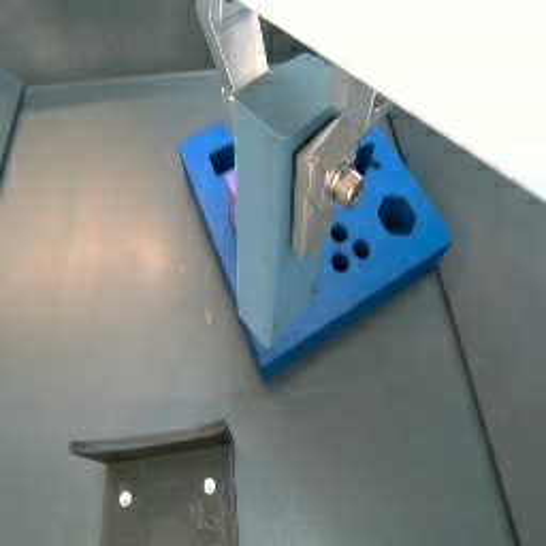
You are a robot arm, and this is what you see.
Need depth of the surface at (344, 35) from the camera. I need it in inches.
about 2.8 inches
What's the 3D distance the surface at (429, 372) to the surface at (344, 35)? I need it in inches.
about 13.5 inches
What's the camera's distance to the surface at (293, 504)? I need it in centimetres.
about 30.7 centimetres
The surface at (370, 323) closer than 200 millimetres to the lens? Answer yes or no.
no
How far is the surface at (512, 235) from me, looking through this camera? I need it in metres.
about 0.337 metres
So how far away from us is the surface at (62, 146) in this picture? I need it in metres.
about 0.459 metres
